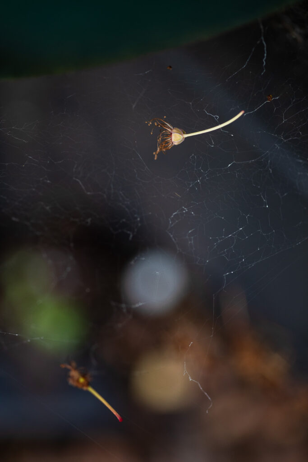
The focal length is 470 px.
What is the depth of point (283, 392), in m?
0.144
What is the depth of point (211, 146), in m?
0.100
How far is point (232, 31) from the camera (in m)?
0.099
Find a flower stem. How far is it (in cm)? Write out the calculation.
Pixel: (214, 127)
Edge pixels: (184, 137), (244, 112)
Size in pixels = sqrt((244 - 184)**2 + (137 - 112)**2) = 65 px
Actual size ~ 1.4 cm
Depth = focal length * actual size / size in pixels = 470 * 1.4 / 65 = 10.1 cm
